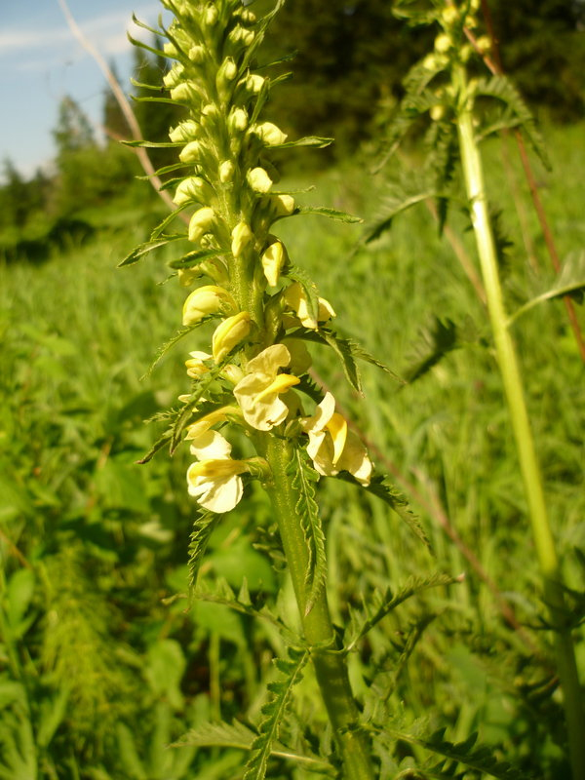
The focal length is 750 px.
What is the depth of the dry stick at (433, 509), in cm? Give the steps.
Edges: (313, 370), (543, 656)
Physical size: about 19.1 cm
Size in pixels = sqrt((543 - 313)^2 + (656 - 370)^2) = 367 px
Depth = focal length * physical size / size in pixels = 750 * 19.1 / 367 = 39.0 cm
